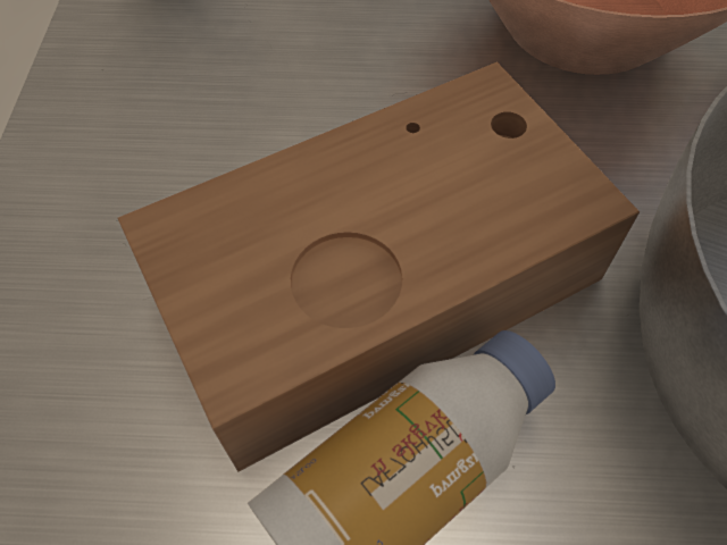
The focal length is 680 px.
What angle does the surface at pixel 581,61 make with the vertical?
34°
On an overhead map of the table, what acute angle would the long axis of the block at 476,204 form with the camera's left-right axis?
29°
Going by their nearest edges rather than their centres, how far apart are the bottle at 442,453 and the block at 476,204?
0.6 cm
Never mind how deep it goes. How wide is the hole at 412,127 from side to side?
0.6 cm
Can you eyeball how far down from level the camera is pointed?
58°
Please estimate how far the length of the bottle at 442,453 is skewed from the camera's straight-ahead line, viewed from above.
51°
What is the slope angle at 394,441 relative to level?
9°
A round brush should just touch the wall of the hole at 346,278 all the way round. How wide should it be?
4.1 cm
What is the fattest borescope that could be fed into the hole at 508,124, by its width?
1.5 cm
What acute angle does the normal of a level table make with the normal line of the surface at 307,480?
32°
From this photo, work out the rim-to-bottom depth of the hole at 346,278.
0.3 cm
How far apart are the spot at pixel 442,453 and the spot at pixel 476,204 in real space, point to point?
9.9 cm
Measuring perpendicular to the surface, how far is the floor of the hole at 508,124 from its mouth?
1.5 cm
